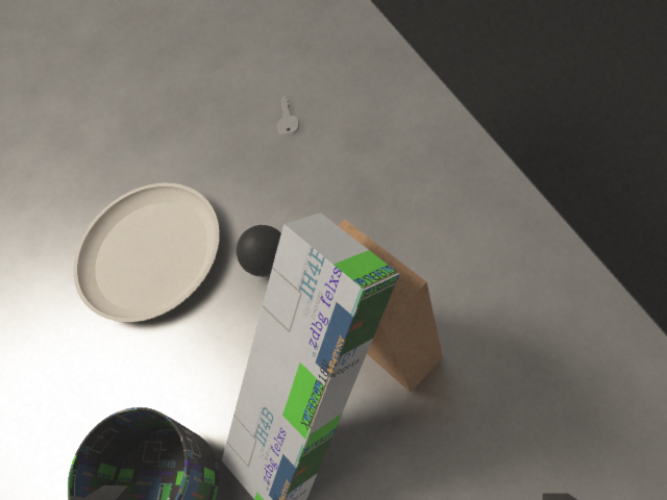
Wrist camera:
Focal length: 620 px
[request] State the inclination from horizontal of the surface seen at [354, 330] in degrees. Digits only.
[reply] 89
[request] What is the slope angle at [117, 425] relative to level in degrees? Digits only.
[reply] 89
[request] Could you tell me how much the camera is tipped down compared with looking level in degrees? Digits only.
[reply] 59
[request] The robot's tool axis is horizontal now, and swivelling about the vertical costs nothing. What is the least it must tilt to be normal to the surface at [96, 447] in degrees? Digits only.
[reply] 1
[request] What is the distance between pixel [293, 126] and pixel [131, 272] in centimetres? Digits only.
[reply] 20
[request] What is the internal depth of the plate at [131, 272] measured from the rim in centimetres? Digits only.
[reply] 1
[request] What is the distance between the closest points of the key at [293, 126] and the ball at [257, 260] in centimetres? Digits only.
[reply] 11
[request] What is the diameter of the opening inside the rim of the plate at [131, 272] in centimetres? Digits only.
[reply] 13
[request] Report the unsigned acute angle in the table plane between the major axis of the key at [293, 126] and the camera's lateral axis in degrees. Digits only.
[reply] 83
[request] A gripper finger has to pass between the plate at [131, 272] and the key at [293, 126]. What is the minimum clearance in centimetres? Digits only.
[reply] 10
